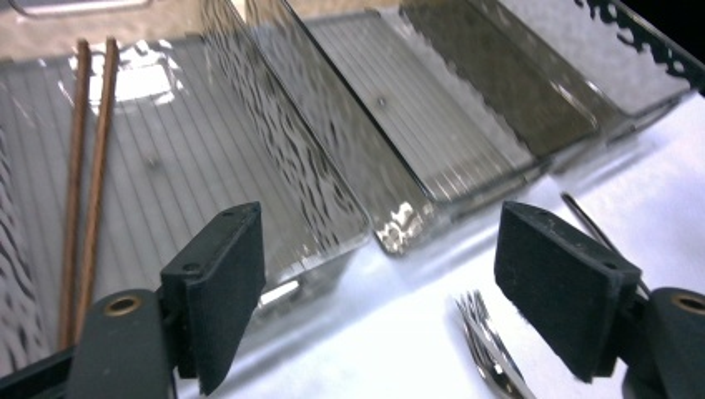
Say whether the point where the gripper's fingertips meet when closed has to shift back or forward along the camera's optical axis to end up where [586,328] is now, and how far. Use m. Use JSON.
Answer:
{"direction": "back", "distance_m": 0.044}

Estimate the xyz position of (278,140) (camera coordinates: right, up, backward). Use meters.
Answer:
(-0.048, 0.039, -0.235)

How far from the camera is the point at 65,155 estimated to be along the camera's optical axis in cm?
23.3

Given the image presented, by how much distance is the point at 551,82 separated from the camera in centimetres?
27.8

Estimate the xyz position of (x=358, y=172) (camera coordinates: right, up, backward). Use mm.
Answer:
(4, 18, -236)

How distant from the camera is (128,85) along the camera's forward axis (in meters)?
0.274

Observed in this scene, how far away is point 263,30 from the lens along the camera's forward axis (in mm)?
292

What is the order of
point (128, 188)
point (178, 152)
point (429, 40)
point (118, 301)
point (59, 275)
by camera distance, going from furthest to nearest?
1. point (429, 40)
2. point (178, 152)
3. point (128, 188)
4. point (59, 275)
5. point (118, 301)

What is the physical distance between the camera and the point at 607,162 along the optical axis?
13.59 inches

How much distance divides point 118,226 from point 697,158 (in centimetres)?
53.1

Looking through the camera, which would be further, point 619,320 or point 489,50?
point 489,50

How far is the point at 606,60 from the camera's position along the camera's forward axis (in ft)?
1.245

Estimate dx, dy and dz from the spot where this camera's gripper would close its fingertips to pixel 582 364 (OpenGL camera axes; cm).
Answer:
(3.6, -2.6, 4.2)

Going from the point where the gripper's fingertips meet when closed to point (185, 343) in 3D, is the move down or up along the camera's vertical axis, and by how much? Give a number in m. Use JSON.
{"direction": "down", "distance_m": 0.019}

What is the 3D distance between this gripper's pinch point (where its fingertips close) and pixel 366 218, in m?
0.051

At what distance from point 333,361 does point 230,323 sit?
143mm

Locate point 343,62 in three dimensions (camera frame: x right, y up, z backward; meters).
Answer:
(-0.009, 0.130, -0.339)

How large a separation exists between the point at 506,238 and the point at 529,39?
0.865 ft

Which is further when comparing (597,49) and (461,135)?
(597,49)

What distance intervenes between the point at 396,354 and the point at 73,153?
236 mm

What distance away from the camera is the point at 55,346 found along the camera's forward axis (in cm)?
17.5

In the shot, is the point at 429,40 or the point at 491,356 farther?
the point at 429,40

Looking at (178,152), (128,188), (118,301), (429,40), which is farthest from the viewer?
(429,40)

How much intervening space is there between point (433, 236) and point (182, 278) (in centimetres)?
20.0

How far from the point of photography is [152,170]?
24.0 cm

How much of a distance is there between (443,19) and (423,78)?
5.9 centimetres

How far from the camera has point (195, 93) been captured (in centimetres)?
28.3
